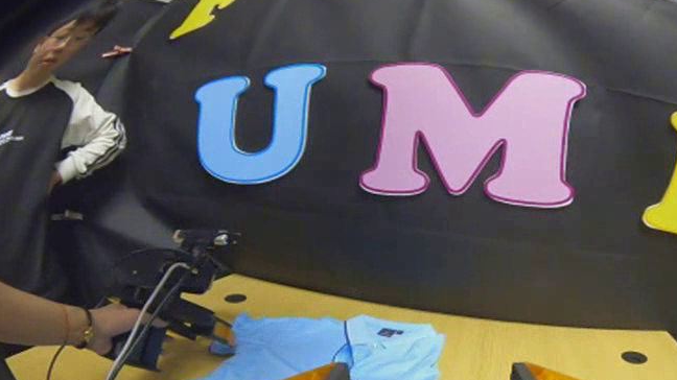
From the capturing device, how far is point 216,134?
71.0cm

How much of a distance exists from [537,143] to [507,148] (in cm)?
5.3

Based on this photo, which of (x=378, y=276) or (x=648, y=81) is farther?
(x=378, y=276)

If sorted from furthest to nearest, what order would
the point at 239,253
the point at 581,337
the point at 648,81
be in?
the point at 239,253 > the point at 581,337 > the point at 648,81

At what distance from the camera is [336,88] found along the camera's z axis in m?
0.56

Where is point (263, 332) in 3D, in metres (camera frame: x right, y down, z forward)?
(-0.160, 0.290, 0.534)

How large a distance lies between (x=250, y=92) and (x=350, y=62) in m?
0.24

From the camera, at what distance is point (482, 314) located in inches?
21.78

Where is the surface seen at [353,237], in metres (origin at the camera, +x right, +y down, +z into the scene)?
(0.030, 0.107, 0.631)

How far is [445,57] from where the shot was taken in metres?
0.47

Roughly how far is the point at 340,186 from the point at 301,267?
25.4 centimetres

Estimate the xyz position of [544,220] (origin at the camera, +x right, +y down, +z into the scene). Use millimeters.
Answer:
(349, 48, 457)

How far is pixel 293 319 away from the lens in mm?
584

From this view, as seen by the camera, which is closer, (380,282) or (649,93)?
(649,93)

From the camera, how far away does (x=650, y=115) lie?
1.048ft

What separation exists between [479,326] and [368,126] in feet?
1.62

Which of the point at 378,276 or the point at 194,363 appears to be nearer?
the point at 194,363

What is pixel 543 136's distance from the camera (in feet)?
1.41

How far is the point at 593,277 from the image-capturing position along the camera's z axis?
0.43 m

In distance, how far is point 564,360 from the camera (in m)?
0.37

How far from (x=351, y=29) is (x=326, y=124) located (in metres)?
0.23

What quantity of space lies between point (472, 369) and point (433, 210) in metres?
0.32

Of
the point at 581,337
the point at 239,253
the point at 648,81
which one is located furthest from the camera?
the point at 239,253
